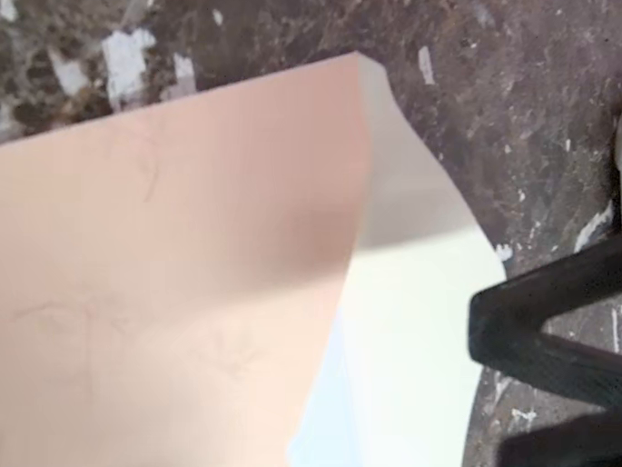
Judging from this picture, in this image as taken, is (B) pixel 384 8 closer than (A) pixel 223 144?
No

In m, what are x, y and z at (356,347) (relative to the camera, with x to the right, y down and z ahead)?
(0.011, 0.029, 0.164)

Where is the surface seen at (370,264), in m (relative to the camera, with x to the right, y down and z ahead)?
(0.014, 0.009, 0.169)

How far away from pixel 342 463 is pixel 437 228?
0.074 m

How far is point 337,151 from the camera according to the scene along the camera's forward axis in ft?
0.519

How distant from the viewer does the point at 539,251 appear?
0.271 meters

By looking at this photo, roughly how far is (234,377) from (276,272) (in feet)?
0.081

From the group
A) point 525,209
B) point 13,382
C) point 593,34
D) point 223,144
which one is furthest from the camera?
point 593,34

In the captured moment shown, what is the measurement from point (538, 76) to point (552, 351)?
0.151 metres

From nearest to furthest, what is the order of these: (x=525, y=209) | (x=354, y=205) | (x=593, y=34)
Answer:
1. (x=354, y=205)
2. (x=525, y=209)
3. (x=593, y=34)

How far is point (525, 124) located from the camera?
0.838 feet

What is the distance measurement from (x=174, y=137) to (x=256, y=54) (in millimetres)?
33

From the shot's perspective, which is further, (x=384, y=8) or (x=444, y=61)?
(x=444, y=61)

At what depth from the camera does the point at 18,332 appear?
0.093 meters

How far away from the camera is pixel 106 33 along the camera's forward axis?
0.110 metres

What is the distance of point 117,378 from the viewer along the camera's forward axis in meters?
0.107

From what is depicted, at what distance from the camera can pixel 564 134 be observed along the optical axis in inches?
11.41

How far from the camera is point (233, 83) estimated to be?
5.30 inches

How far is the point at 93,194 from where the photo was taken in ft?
0.335

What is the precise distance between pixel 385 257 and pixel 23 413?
10.8cm

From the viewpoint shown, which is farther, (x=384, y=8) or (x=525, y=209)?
(x=525, y=209)

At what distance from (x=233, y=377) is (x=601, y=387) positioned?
0.078 m

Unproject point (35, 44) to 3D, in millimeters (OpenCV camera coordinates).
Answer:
(-46, -29, 99)
